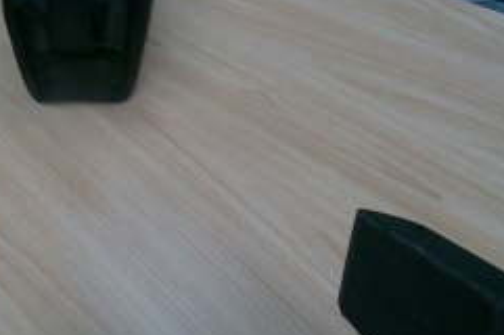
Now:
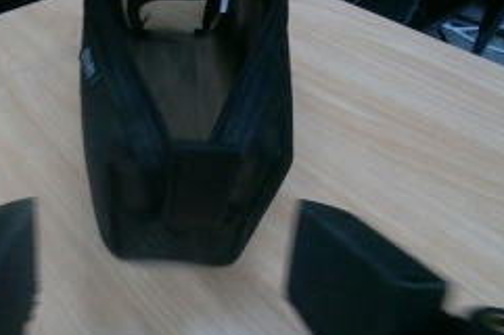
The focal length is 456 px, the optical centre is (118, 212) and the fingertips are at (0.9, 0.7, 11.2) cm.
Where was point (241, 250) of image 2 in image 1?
[130, 89]
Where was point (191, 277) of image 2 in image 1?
[94, 111]
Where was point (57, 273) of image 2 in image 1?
out of view
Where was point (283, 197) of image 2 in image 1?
[171, 59]
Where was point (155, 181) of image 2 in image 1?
[48, 18]
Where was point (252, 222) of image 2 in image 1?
[133, 62]
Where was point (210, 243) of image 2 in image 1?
[104, 83]
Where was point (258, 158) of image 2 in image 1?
out of view
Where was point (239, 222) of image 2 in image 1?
[122, 62]
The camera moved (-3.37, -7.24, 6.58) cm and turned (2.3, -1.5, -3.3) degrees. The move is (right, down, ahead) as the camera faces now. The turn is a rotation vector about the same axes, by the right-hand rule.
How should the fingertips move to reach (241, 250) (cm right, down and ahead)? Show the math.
Same point in image 1: (130, 89)
Lens distortion: small
Corrected for the turn = (130, 89) rotated by (-2.3, 1.5, 3.3) degrees = (148, 110)
Parallax in y = 110 - 250 = -140 px
Pixels from centre = 110 - 212 = -102 px
Depth = (focal length * move down - pixels from centre * move ahead) / parallax = (456 * (-7.24) - (-102) * 6.58) / (-140) = (-3301.44 - (-671.16)) / (-140) = -2630.28 / (-140) = 18.8 cm
Right of the camera = (x - centre x) * depth / focal length = (241 - 118) * 18.8 / 456 = 5.1 cm
Down from the camera = (y - centre y) * depth / focal length = (250 - 212) * 18.8 / 456 = 1.6 cm
From the fingertips = (right, down, depth) - fingertips = (5.1, 1.6, 18.8) - (0.9, 0.7, 11.2) = (4.2, 0.9, 7.6) cm
Between the fingers? no
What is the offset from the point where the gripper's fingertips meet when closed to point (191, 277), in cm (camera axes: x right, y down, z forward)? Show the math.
Same point in image 1: (94, 111)
Lens distortion: small
Corrected for the turn = (94, 111) rotated by (-2.3, 1.5, 3.3) degrees = (111, 129)
Parallax in y = 129 - 277 = -148 px
Pixels from centre = 129 - 212 = -83 px
Depth = (focal length * move down - pixels from centre * move ahead) / parallax = (456 * (-7.24) - (-83) * 6.58) / (-148) = (-3301.44 - (-546.14)) / (-148) = -2755.3 / (-148) = 18.6 cm
Right of the camera = (x - centre x) * depth / focal length = (191 - 118) * 18.6 / 456 = 3.0 cm
Down from the camera = (y - centre y) * depth / focal length = (277 - 212) * 18.6 / 456 = 2.7 cm
From the fingertips = (right, down, depth) - fingertips = (3.0, 2.7, 18.6) - (0.9, 0.7, 11.2) = (2.1, 2.0, 7.4) cm
Between the fingers? no
